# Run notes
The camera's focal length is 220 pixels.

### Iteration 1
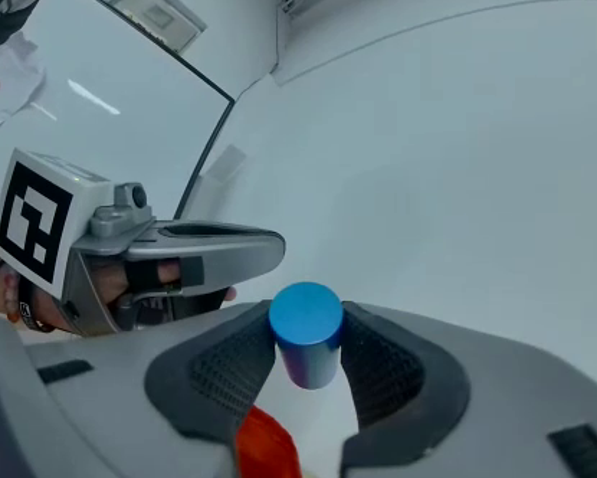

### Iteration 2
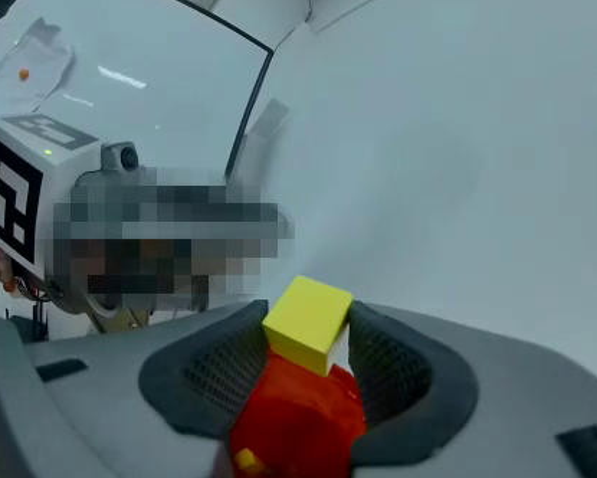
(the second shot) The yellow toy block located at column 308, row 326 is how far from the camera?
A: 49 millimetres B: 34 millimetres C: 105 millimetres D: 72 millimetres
C
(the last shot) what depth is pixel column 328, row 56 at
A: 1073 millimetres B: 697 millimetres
B
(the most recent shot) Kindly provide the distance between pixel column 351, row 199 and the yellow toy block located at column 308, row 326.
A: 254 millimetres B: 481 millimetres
B
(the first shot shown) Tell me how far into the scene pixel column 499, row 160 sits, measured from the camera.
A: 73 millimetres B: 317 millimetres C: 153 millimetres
B
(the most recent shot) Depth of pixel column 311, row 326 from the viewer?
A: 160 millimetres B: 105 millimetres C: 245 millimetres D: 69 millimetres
B
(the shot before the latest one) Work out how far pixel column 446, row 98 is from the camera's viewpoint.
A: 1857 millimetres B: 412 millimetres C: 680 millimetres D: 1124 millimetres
B
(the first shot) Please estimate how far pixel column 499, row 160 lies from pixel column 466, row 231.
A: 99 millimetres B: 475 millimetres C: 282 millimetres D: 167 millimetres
D
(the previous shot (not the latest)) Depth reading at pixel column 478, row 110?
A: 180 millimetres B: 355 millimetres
B
